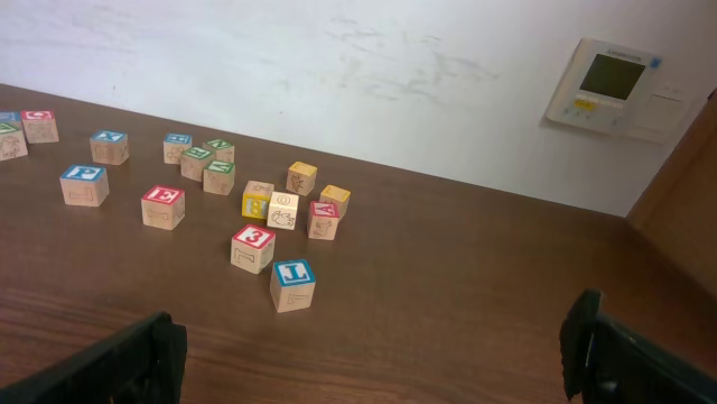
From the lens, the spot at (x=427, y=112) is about 23.1 inches away.
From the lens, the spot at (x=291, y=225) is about 16.2 inches away.
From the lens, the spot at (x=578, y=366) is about 3.3 inches away.
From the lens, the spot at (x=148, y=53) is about 21.6 inches away.
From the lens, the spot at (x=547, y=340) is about 13.9 inches away.
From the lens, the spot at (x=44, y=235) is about 12.7 inches away.
